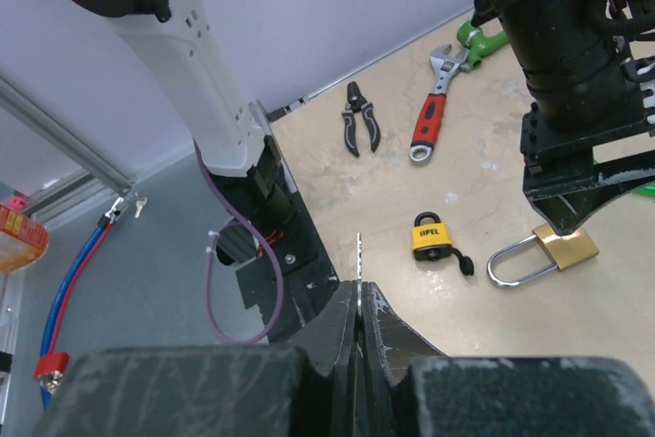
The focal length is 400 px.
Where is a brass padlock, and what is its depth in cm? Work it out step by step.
Location: (569, 249)
Opposite edges: (488, 275), (586, 233)
Size in the image = √((586 − 488)² + (275 − 233)²) = 107 px
Physical size ≈ 11.4 cm
Distance from the camera = focal length × physical size ÷ size in the image = 400 × 11.4 ÷ 107 = 42.6 cm
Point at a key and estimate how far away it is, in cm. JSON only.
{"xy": [142, 199], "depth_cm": 69.8}
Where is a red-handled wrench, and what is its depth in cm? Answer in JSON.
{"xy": [445, 64], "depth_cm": 64.4}
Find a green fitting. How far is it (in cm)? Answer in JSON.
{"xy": [482, 45], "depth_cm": 62.8}
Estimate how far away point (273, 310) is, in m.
0.503
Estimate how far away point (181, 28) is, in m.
0.310
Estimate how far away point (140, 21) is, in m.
0.296
